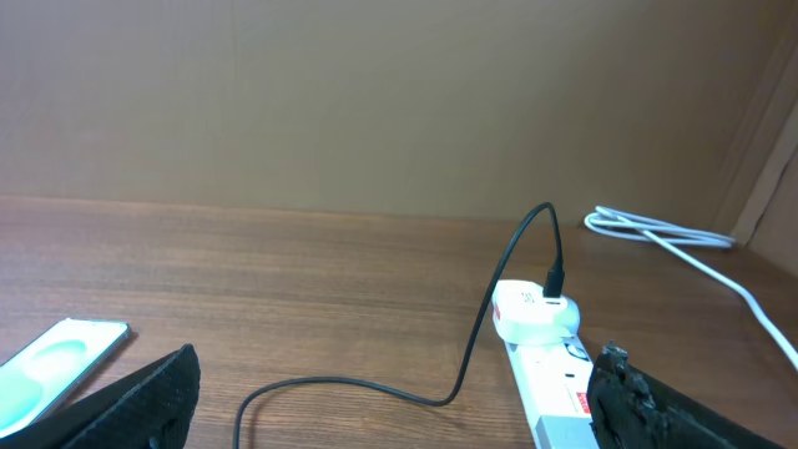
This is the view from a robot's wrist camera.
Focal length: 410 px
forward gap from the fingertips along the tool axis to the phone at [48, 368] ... 16 cm
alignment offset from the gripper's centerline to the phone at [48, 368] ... Left: 27 cm; down: 16 cm
